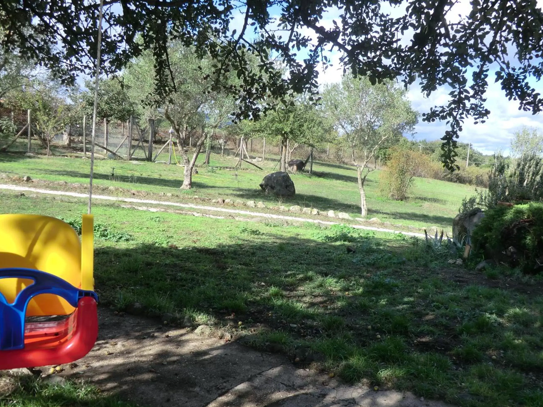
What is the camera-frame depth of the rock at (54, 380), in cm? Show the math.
Edge pixels: (42, 378), (66, 381)
True span across the line of sight ≈ 17.9 cm
Apparent span = √((66 - 42)² + (381 - 378)²) = 24 px
Focal length ≈ 420 px
Distance = focal length · true span / apparent span = 420 · 17.9 / 24 = 313.2 cm
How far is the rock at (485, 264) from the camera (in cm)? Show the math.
Edge pixels: (475, 269), (495, 262)
True span across the line of sight ≈ 39.1 cm
Apparent span = √((495 - 475)² + (269 - 262)²) = 21 px
Distance = focal length · true span / apparent span = 420 · 39.1 / 21 = 782.0 cm
